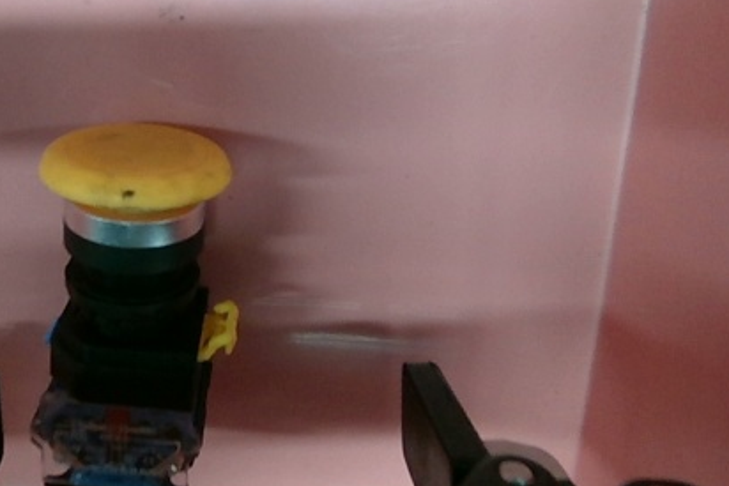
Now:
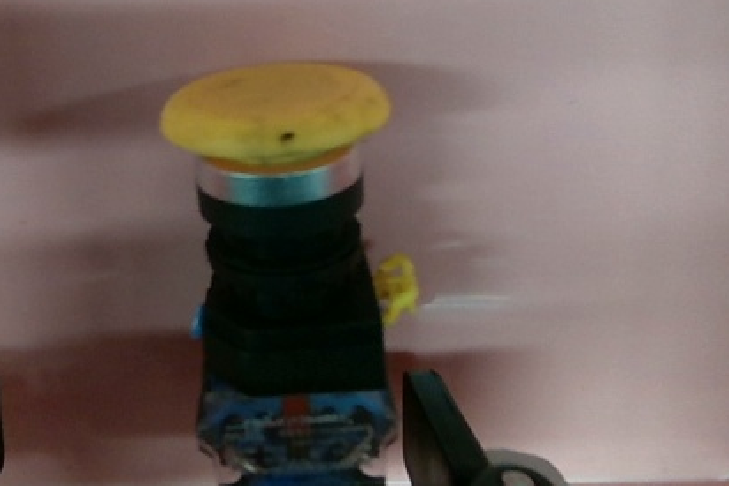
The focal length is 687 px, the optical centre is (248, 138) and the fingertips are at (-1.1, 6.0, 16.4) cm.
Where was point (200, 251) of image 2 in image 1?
[61, 274]
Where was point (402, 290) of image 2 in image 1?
[223, 332]
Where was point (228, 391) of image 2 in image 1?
[63, 394]
